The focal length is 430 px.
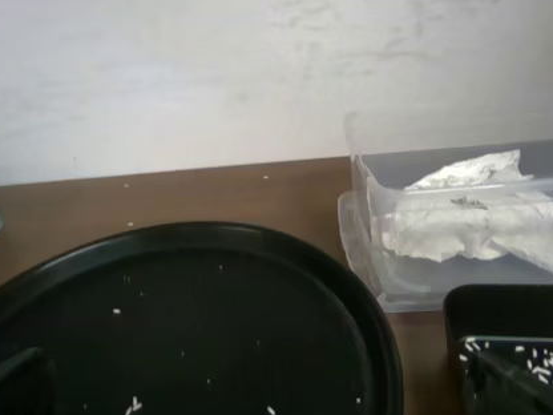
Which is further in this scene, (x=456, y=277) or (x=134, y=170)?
(x=134, y=170)

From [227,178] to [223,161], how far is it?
0.153ft

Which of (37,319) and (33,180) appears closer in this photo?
(37,319)

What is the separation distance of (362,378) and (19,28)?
582 millimetres

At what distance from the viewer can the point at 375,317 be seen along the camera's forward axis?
1.039ft

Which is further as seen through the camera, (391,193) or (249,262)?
(249,262)

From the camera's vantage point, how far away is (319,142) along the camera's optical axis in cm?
61.1

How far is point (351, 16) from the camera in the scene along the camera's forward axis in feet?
1.74

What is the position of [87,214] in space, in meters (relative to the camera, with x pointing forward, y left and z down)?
(0.544, 0.244, 0.009)

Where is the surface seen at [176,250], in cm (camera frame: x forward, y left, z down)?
(44.1, 10.4, 4.5)

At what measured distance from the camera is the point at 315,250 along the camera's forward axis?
15.33 inches

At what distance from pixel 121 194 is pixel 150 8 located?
24.2 centimetres

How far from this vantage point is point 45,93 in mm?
585

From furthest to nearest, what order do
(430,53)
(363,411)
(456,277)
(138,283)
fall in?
(430,53)
(138,283)
(456,277)
(363,411)

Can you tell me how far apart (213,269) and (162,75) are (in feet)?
0.98

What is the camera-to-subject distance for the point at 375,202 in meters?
0.31

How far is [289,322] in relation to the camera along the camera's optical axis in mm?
339

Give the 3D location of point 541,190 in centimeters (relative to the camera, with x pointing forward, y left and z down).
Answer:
(28.5, -17.1, -1.1)

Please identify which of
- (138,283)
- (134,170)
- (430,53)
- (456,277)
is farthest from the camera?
(134,170)

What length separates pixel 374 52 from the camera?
55.1 centimetres

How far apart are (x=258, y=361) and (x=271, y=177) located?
0.31m

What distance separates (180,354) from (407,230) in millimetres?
193

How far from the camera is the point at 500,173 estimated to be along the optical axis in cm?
42.1
